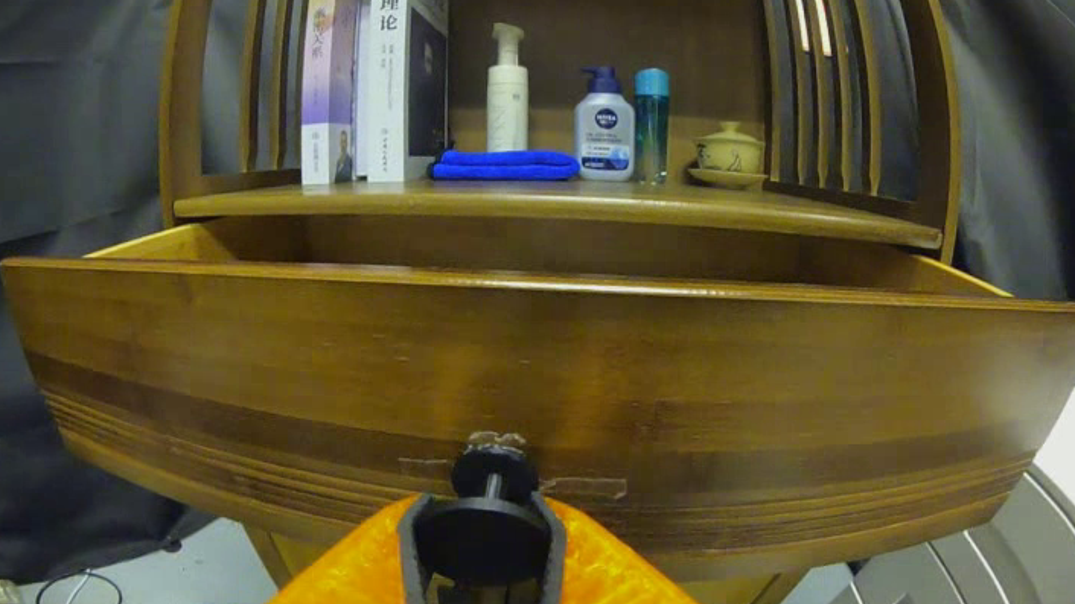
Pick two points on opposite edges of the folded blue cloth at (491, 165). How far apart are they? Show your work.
Real size ≈ 13.3 cm
Opposite edges: (433, 165), (577, 165)
Size in pixels = 577 - 433 = 144 px
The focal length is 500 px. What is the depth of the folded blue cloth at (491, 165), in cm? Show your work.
Distance from the camera = focal length * real size / size in pixels = 500 * 13.3 / 144 = 46.2 cm
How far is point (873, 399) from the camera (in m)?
0.143
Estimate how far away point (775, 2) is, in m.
0.428
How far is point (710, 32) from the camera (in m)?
0.499
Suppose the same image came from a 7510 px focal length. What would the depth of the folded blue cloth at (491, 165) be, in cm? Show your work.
Distance from the camera = focal length * real size / size in pixels = 7510 * 13.3 / 144 = 693.6 cm
